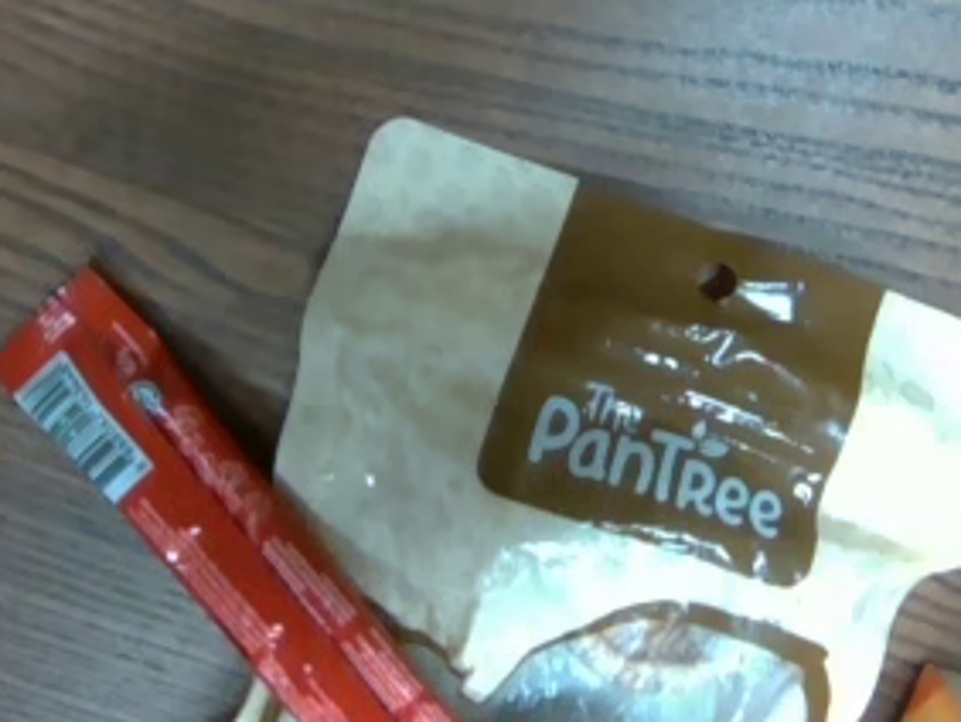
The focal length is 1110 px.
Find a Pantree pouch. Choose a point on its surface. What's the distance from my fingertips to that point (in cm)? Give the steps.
Where the fingertips would meet: at (544, 596), depth ≈ 9.5 cm
Pantree pouch: at (645, 444), depth ≈ 22.0 cm
Ahead = object depth − fingertip depth = 22.0 − 9.5 = 12.5 cm
Right of the fingertips ≈ 1.9 cm
Down from the fingertips ≈ 1.4 cm
Distance = √(ahead² + right² + down²) = √(12.5² + 1.9² + 1.4²) = 12.7 cm
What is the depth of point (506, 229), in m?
0.230
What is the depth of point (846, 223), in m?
0.237
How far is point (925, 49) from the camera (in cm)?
23.2
